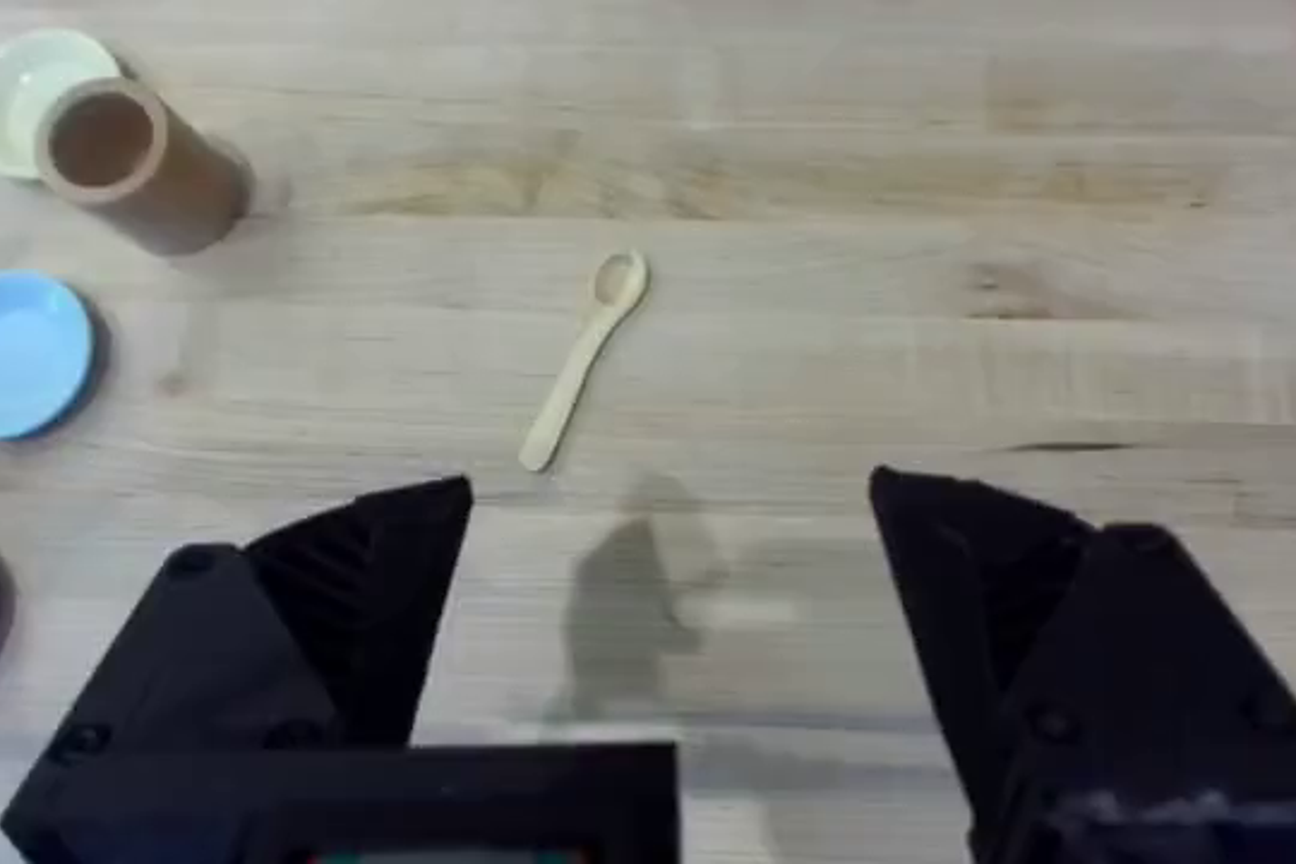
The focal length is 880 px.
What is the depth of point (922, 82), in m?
0.419
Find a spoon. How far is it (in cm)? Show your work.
Pixel: (584, 363)
Endpoints: (527, 469), (636, 252)
Size in pixels = √((636 - 527)² + (469 - 252)²) = 243 px
Physical size ≈ 11.1 cm
Depth = focal length × physical size / size in pixels = 880 × 11.1 / 243 = 40.2 cm
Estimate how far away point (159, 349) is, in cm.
40.8
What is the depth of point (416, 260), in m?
0.412
